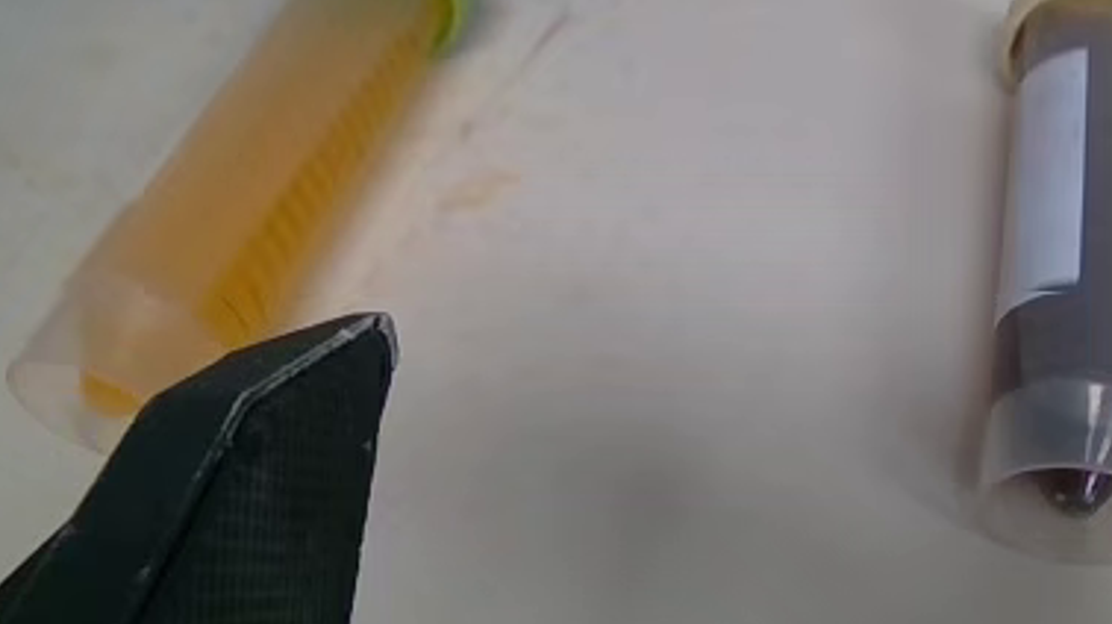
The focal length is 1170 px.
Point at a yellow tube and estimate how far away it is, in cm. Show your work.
Position in the image: (195, 272)
Edge pixels: (186, 133), (331, 234)
Apparent size = √((331 - 186)² + (234 - 133)²) = 177 px
Physical size ≈ 3.0 cm
Distance = focal length · physical size / apparent size = 1170 · 3.0 / 177 = 19.8 cm
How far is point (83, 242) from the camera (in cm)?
21.2
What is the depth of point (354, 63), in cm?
22.0
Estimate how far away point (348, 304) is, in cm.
20.5
